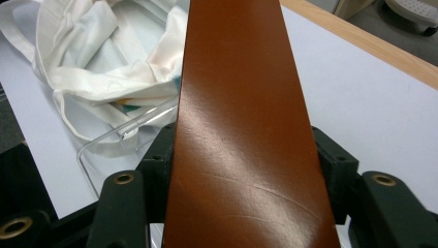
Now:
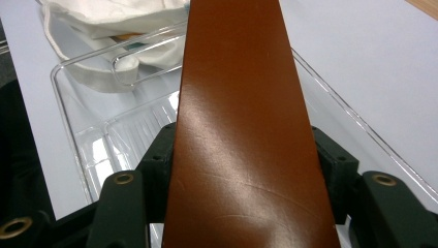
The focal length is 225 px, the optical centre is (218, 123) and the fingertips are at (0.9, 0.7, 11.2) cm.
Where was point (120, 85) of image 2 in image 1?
[126, 150]
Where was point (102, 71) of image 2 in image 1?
[112, 142]
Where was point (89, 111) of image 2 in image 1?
[100, 173]
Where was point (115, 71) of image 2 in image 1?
[122, 140]
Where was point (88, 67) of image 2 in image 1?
[100, 141]
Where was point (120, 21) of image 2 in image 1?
[120, 95]
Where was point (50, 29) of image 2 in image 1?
[65, 114]
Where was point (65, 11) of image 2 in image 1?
[73, 94]
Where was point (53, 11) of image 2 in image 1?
[65, 97]
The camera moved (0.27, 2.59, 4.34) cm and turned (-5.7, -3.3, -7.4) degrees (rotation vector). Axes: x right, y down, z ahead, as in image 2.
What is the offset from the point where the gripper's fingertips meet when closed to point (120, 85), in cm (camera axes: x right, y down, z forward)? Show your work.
In image 1: (126, 150)
Lens distortion: small
Corrected for the turn = (126, 150) rotated by (5.7, 3.3, 7.4) degrees = (140, 116)
Disparity in y = 116 - 85 = 31 px
Pixels from centre = 116 - 123 = -7 px
Depth = (focal length * move down - pixels from centre * move ahead) / disparity = (225 * 2.59 - (-7) * 4.34) / 31 = (582.75 - (-30.38)) / 31 = 613.13 / 31 = 19.8 cm
Right of the camera = (x - centre x) * depth / focal length = (120 - 218) * 19.8 / 225 = -8.6 cm
Down from the camera = (y - centre y) * depth / focal length = (85 - 123) * 19.8 / 225 = -3.3 cm
Offset = (right, down, depth) - fingertips = (-8.6, -3.3, 19.8) - (0.9, 0.7, 11.2) = (-9.5, -4.0, 8.6) cm
Between the fingers? no
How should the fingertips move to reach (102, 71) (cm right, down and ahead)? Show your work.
In image 1: (112, 142)
Lens distortion: small
Corrected for the turn = (112, 142) rotated by (5.7, 3.3, 7.4) degrees = (127, 107)
Disparity in y = 107 - 71 = 36 px
Pixels from centre = 107 - 123 = -16 px
Depth = (focal length * move down - pixels from centre * move ahead) / disparity = (225 * 2.59 - (-16) * 4.34) / 36 = (582.75 - (-69.44)) / 36 = 652.19 / 36 = 18.1 cm
Right of the camera = (x - centre x) * depth / focal length = (102 - 218) * 18.1 / 225 = -9.3 cm
Down from the camera = (y - centre y) * depth / focal length = (71 - 123) * 18.1 / 225 = -4.2 cm
Offset = (right, down, depth) - fingertips = (-9.3, -4.2, 18.1) - (0.9, 0.7, 11.2) = (-10.2, -4.9, 6.9) cm
Between the fingers? no
